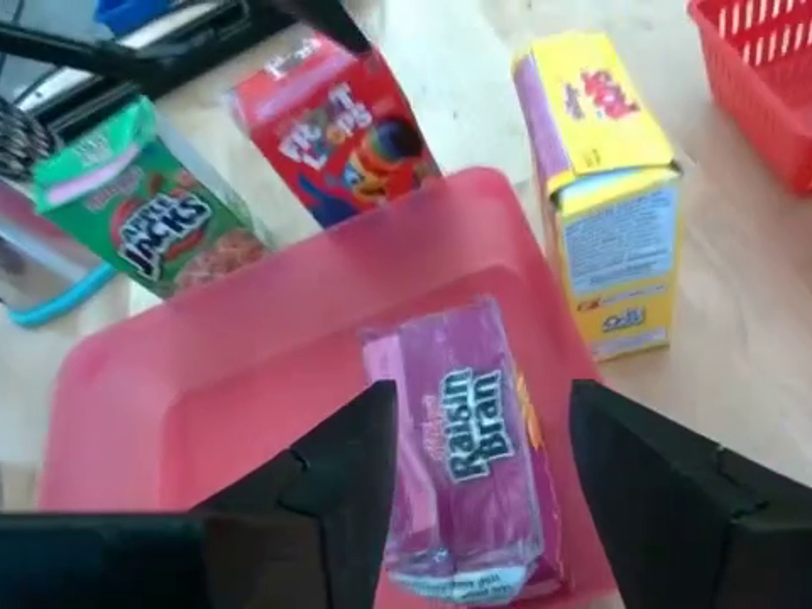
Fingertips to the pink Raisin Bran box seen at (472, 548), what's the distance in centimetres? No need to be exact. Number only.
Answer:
4
